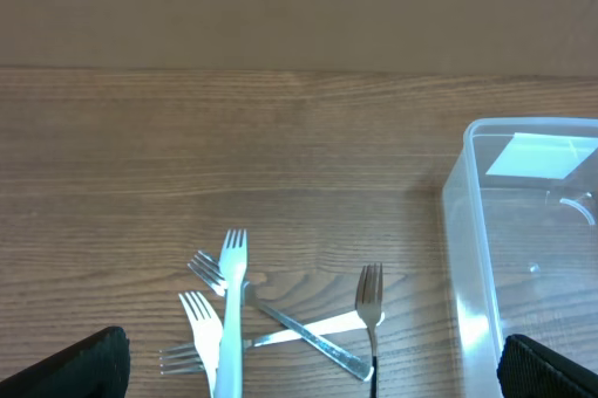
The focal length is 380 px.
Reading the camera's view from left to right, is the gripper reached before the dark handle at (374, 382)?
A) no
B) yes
B

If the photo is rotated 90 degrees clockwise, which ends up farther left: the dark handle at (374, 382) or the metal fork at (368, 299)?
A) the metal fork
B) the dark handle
B

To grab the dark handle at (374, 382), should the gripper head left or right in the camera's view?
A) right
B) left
A

